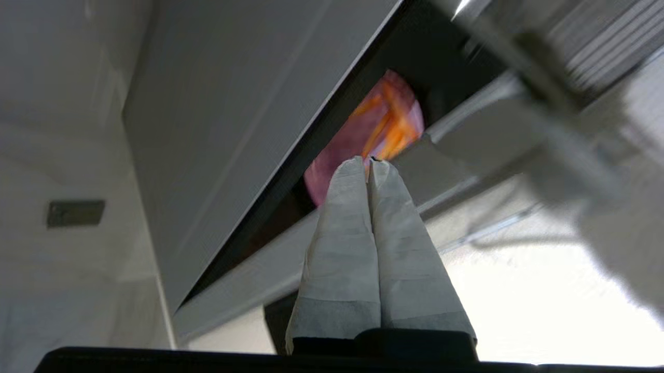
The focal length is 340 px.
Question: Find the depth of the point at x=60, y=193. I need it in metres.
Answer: about 0.620 m

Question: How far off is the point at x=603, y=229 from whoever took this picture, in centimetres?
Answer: about 32.4 cm

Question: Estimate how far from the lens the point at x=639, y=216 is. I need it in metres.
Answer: about 0.307 m

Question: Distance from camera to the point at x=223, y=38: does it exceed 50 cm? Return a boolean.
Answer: false

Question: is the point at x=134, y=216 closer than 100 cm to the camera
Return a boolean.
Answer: true

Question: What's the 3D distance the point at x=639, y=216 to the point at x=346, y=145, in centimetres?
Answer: about 31.8 cm

